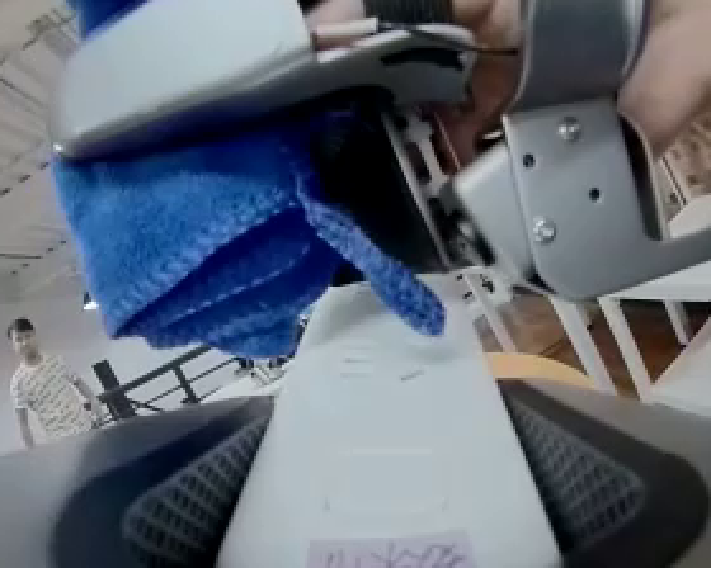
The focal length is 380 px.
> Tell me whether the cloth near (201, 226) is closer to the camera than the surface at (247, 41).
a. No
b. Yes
a. No
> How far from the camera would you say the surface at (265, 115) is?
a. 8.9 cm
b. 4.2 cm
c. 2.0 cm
a. 8.9 cm
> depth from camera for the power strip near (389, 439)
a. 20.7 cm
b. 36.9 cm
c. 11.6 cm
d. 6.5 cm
d. 6.5 cm
